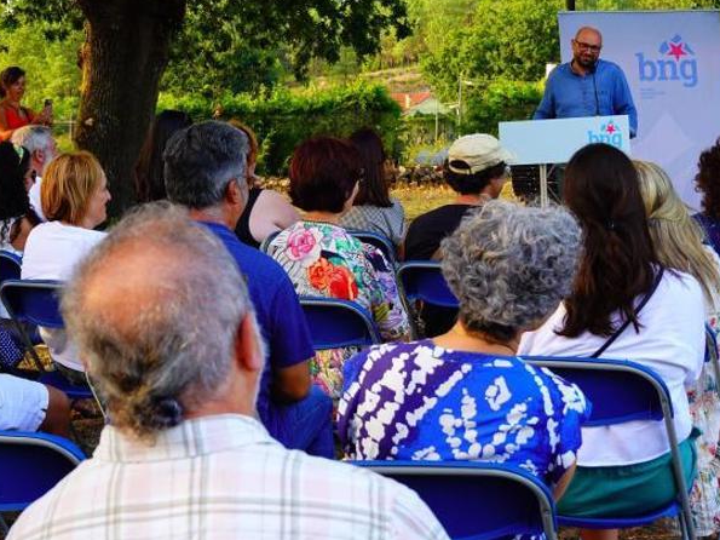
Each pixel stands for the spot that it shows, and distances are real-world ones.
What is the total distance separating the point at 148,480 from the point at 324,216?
3.07 m

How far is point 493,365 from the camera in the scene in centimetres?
246

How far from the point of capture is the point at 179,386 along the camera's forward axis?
1.43 metres

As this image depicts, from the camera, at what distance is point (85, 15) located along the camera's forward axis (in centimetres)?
1210

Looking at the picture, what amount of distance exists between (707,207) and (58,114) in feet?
104

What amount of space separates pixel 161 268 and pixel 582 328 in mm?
2074

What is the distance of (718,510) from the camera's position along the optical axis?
365cm

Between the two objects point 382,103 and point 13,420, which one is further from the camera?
point 382,103

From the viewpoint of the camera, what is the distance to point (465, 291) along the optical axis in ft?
8.53

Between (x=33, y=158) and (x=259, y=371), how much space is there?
586 cm

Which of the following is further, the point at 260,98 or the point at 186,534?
the point at 260,98

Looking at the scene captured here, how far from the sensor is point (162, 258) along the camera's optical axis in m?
1.47

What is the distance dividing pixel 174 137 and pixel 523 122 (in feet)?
12.6

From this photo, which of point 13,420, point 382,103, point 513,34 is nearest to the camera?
point 13,420

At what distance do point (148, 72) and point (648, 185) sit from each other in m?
9.18

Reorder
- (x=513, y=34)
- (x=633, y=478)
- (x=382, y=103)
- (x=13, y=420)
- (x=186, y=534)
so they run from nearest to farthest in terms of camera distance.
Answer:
(x=186, y=534) < (x=633, y=478) < (x=13, y=420) < (x=382, y=103) < (x=513, y=34)

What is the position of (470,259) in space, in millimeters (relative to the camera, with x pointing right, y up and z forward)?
(234, 22, 2629)

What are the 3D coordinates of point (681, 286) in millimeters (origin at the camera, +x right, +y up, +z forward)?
(867, -44, 3350)

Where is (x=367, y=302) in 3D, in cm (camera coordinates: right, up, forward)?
(2, -11, 422)

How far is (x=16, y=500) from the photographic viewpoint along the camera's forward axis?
2.69 meters

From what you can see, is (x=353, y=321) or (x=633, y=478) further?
(x=353, y=321)

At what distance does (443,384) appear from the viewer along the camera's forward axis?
2472 mm

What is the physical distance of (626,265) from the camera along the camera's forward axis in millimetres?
3298
